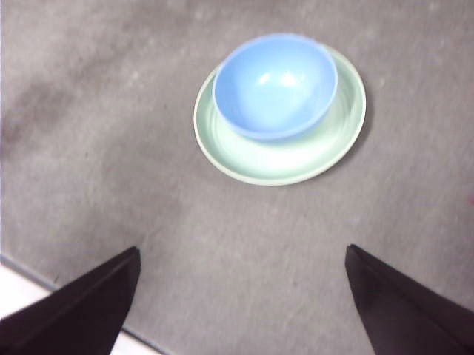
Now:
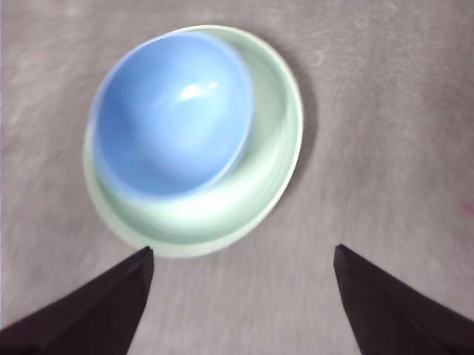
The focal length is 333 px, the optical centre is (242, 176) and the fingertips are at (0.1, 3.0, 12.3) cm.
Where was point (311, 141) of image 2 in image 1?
[365, 134]
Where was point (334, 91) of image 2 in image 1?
[388, 105]
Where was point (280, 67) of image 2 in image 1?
[355, 77]
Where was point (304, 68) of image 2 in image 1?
[369, 86]
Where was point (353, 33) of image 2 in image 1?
[408, 72]
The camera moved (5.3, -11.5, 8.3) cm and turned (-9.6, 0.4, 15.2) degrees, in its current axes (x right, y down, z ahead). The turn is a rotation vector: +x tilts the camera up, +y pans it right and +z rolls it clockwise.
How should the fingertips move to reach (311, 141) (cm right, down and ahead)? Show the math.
Match in image 1: (365, 134)
Lens distortion: small
With the camera's turn undone = (365, 134) rotated by (9.6, -0.4, -15.2) degrees = (344, 44)
Disparity in y = 44 - 141 = -97 px
Pixels from centre = 44 - 176 = -132 px
Depth = (focal length * move down - pixels from centre * move ahead) / disparity = (333 * (-11.5) - (-132) * 8.3) / (-97) = (-3829.5 - (-1095.6)) / (-97) = -2733.9 / (-97) = 28.2 cm
Right of the camera = (x - centre x) * depth / focal length = (311 - 242) * 28.2 / 333 = 5.8 cm
Down from the camera = (y - centre y) * depth / focal length = (141 - 176) * 28.2 / 333 = -3.0 cm
From the fingertips = (right, down, depth) - fingertips = (5.8, -3.0, 28.2) - (0.1, 3.0, 12.3) = (5.7, -6.0, 15.9) cm
Would the fingertips close on that exact spot? no
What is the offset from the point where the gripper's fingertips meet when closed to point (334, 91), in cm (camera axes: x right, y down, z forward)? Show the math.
Match in image 1: (388, 105)
Lens distortion: small
With the camera's turn undone = (388, 105) rotated by (9.6, -0.4, -15.2) degrees = (361, 6)
Disparity in y = 6 - 91 = -85 px
Pixels from centre = 6 - 176 = -170 px
Depth = (focal length * move down - pixels from centre * move ahead) / disparity = (333 * (-11.5) - (-170) * 8.3) / (-85) = (-3829.5 - (-1411)) / (-85) = -2418.5 / (-85) = 28.5 cm
Right of the camera = (x - centre x) * depth / focal length = (334 - 242) * 28.5 / 333 = 7.9 cm
Down from the camera = (y - centre y) * depth / focal length = (91 - 176) * 28.5 / 333 = -7.3 cm
From the fingertips = (right, down, depth) - fingertips = (7.9, -7.3, 28.5) - (0.1, 3.0, 12.3) = (7.8, -10.3, 16.2) cm
Would the fingertips close on that exact spot? no
